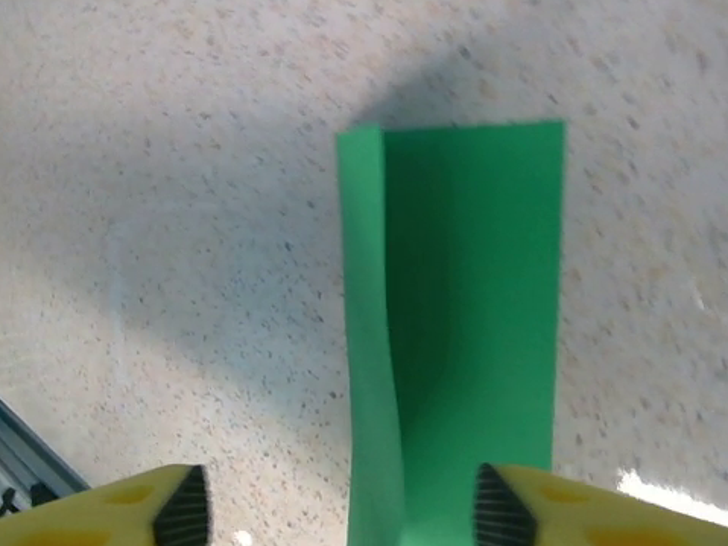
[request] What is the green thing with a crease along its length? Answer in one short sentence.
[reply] It looks like a folded piece of green paper or card.
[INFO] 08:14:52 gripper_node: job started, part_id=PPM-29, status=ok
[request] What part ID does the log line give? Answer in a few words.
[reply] PPM-29
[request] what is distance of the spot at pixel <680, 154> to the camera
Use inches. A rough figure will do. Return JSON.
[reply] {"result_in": 7}
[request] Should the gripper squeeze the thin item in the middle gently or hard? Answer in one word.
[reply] Gently
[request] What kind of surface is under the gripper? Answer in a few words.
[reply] A pale, speckled surface
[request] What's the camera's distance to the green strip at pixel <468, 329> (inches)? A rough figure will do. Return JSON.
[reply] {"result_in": 9}
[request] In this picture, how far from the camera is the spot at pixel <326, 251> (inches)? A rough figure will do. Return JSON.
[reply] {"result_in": 11}
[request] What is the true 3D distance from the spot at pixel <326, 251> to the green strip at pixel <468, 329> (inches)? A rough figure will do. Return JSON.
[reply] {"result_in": 3}
